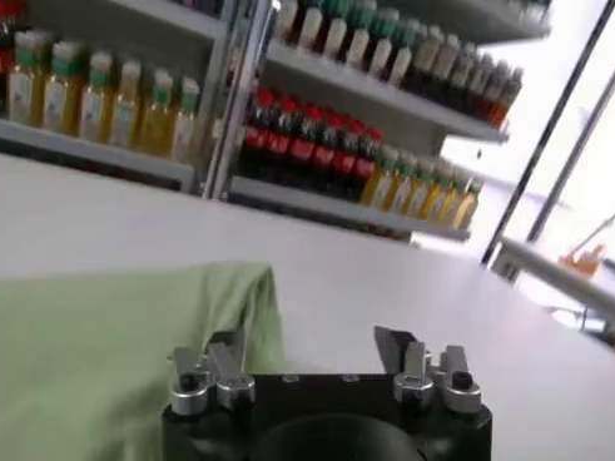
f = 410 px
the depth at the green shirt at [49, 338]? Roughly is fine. 250 mm
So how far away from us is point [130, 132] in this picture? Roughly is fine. 995 mm
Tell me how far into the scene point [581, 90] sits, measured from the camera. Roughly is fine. 2365 mm
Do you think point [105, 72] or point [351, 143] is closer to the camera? point [105, 72]
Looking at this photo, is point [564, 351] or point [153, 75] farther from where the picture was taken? point [153, 75]
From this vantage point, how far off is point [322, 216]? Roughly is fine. 1467 mm
